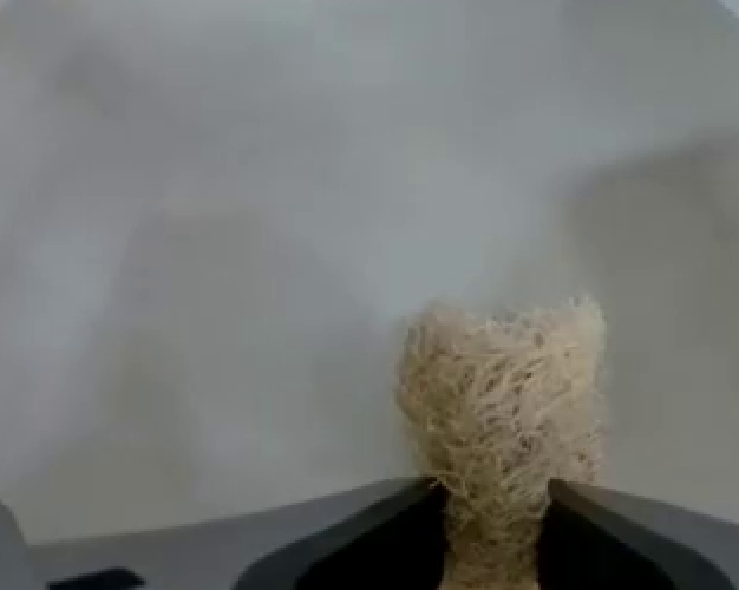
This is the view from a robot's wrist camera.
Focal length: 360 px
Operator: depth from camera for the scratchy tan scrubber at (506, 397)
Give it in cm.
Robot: Approx. 8.3 centimetres
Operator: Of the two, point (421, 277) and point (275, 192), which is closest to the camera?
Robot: Point (421, 277)
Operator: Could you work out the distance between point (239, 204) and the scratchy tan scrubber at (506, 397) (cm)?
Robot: Approx. 13.3 centimetres
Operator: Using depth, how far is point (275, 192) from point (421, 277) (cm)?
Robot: Approx. 7.2 centimetres
